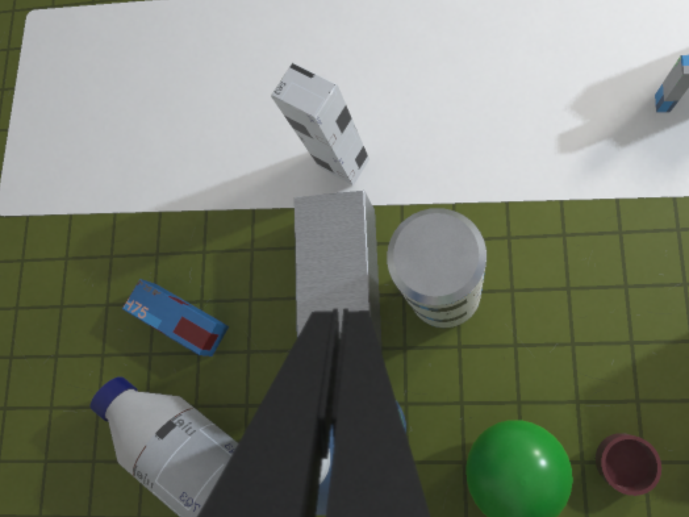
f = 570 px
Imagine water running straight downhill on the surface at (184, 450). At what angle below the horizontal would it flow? 28°
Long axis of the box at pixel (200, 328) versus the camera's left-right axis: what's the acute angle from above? 30°
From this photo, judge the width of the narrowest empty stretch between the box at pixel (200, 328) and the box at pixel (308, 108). 146 mm
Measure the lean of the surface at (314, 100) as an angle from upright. 89°
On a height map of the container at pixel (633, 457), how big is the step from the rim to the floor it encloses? 17 mm
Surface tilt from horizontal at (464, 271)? 1°
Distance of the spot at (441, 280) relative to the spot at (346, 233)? 120 mm
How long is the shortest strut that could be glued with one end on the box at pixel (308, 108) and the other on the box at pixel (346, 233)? 22 mm
